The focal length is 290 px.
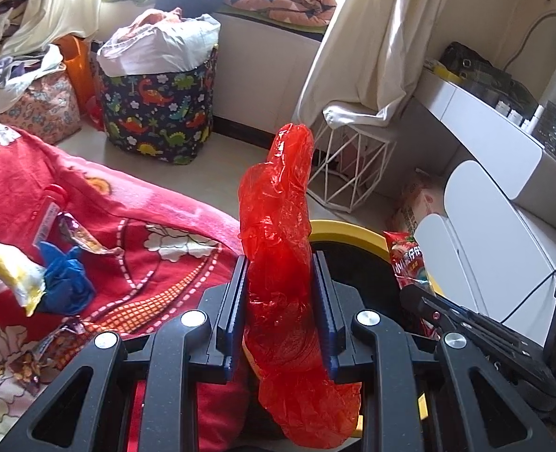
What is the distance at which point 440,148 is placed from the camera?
1301 millimetres

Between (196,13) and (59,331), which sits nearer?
(59,331)

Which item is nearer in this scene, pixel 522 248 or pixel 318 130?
pixel 522 248

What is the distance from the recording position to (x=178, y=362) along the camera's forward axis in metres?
0.064

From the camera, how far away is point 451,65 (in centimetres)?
99.9

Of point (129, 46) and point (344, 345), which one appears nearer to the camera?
point (344, 345)

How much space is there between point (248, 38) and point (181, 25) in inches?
14.82

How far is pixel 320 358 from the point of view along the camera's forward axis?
0.110 m

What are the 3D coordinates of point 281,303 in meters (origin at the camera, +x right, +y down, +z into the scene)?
(0.001, 0.029, 0.107)

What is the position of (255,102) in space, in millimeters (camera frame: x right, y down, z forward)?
(-116, -623, 1374)

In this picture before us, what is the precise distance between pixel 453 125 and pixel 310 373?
3.043ft

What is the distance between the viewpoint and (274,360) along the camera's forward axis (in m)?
0.107

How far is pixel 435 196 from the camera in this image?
41.45 inches

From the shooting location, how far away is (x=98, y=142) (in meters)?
1.165

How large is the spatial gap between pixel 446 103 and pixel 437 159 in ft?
1.920

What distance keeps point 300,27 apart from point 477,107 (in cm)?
88.6

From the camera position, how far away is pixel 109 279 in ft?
0.807

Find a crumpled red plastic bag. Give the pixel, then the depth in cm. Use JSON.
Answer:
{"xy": [285, 235], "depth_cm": 10.5}
